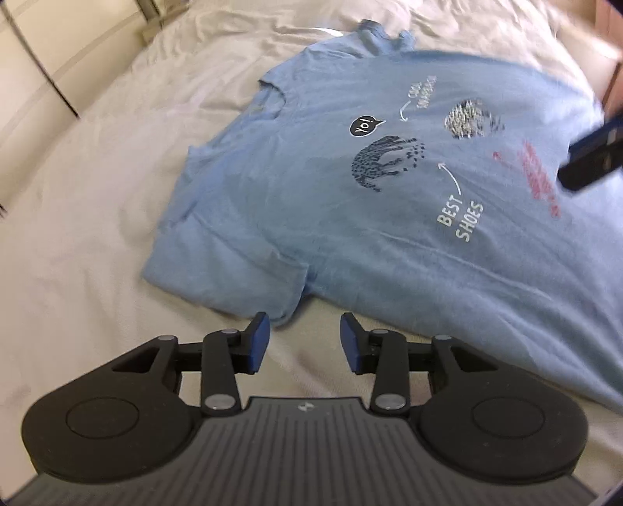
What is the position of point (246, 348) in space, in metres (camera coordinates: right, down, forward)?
(-0.022, 0.034, 0.098)

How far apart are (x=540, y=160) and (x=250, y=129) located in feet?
1.117

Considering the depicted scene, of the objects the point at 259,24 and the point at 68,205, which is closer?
the point at 68,205

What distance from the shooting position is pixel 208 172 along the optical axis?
31.7cm

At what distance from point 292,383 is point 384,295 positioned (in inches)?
3.42

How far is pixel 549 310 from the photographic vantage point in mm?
151

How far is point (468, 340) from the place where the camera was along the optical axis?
0.161 m

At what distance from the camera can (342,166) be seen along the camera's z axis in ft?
0.906

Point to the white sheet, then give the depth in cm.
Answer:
(97, 195), 37.6 cm

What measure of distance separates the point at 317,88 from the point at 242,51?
0.295 m

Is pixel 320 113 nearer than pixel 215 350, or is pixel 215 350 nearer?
pixel 215 350

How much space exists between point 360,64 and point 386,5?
0.987 feet

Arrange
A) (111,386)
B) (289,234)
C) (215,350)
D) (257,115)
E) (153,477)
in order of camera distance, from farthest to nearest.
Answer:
(257,115) → (289,234) → (215,350) → (111,386) → (153,477)

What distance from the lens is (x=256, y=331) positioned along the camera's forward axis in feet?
0.370

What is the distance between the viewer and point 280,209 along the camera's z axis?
26.5 cm

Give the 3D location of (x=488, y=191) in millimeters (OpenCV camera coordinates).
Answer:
(153, -52, 211)

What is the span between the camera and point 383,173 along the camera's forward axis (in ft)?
0.833

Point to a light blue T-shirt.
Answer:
(312,218)

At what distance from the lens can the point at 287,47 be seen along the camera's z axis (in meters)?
0.485
